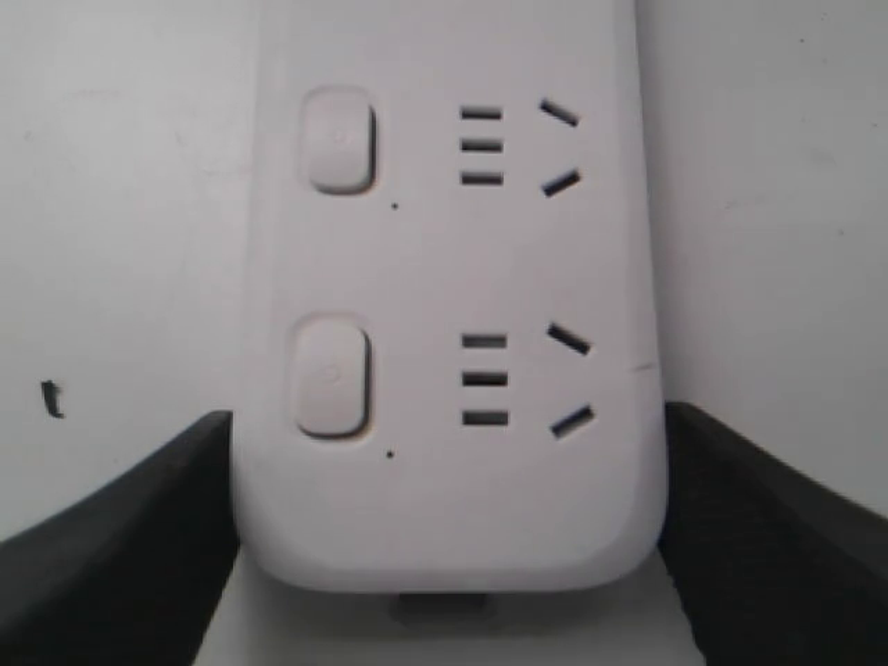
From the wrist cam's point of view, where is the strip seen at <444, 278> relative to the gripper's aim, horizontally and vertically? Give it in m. left by 0.001; up by 0.038
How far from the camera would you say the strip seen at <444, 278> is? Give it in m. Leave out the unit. 0.107
